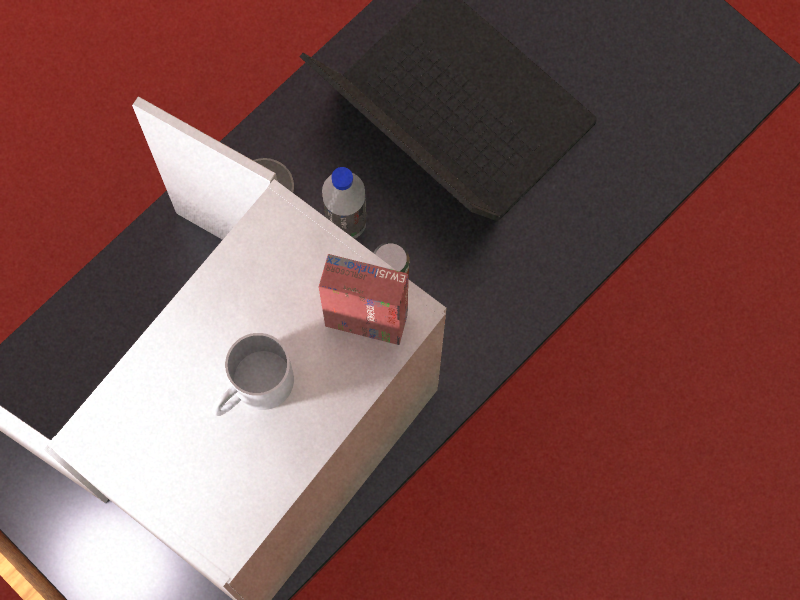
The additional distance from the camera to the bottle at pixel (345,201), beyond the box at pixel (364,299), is 0.5 meters.
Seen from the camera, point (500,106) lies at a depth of 2.5 meters.
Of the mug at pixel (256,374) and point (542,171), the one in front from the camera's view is the mug at pixel (256,374).
